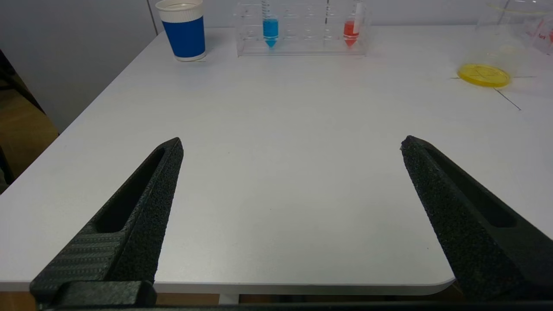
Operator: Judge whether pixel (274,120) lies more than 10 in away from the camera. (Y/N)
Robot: Y
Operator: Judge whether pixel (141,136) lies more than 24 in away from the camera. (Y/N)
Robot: N
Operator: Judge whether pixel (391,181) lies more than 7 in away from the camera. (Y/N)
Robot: Y
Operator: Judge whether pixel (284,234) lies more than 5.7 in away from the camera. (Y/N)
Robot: Y
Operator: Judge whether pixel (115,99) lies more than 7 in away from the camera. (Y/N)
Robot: Y
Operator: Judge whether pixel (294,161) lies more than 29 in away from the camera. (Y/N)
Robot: N
